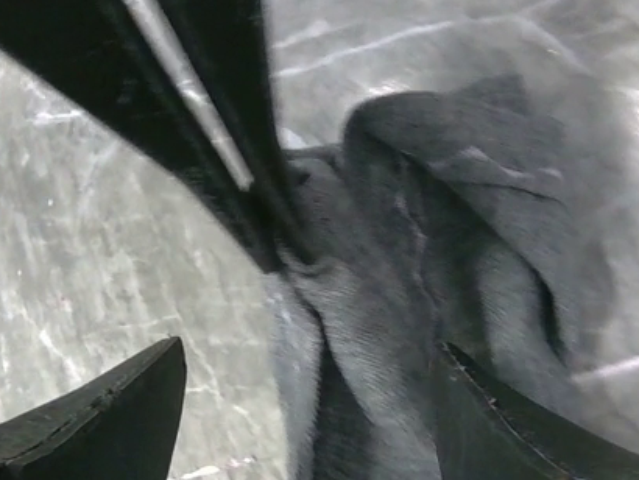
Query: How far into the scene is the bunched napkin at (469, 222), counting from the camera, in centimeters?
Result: 18.0 centimeters.
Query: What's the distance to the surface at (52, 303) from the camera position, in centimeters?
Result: 31.2 centimeters.
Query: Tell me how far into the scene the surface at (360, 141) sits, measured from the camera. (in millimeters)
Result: 185 millimeters.
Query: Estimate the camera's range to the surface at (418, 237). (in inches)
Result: 7.5 inches.
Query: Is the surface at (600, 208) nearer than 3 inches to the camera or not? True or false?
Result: False.
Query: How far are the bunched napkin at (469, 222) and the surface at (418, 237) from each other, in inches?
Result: 0.7 inches.
